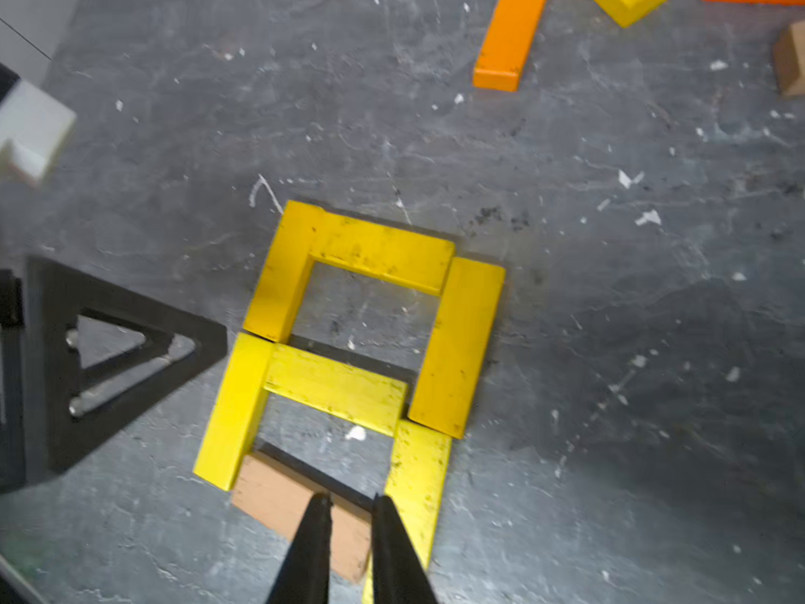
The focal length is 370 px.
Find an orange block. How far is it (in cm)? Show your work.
Location: (514, 45)
Opposite edges: (491, 22), (533, 35)
Size in pixels = √((533 - 491)² + (35 - 22)²) = 44 px
Real size ≈ 2.8 cm
Depth = focal length · real size / size in pixels = 370 · 2.8 / 44 = 23.5 cm
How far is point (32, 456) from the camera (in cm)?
11.3
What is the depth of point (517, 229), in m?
0.218
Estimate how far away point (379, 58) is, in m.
0.276
